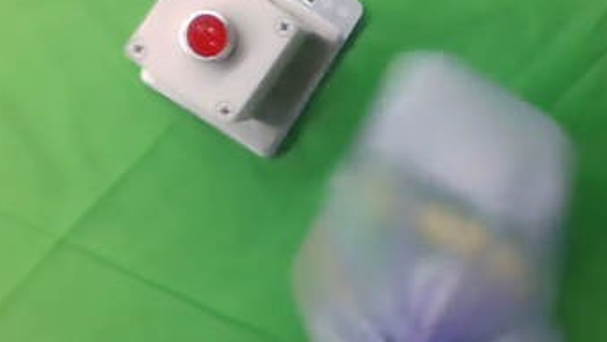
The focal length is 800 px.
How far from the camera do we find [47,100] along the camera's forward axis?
0.588 meters

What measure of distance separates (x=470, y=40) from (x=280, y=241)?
0.639 feet

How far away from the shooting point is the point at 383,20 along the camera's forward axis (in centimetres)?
54.9

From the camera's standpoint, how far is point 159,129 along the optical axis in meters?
0.579

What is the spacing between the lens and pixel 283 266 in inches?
22.81

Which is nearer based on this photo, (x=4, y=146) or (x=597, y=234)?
(x=597, y=234)

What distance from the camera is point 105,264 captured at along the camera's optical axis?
1.956 ft

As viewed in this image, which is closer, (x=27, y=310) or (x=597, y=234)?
(x=597, y=234)

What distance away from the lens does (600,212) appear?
1.783ft

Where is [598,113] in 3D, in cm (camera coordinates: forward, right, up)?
(53.6, 20.3, 4.0)

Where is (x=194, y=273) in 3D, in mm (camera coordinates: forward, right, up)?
(588, -76, -73)

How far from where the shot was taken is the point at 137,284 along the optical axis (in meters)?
0.595

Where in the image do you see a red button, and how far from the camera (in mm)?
[205,36], 452 mm

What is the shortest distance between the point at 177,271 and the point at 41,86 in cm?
16.1

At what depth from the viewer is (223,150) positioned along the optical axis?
0.575 metres

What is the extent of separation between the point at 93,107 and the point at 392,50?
21.4 cm

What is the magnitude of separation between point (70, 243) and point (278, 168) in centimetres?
15.9
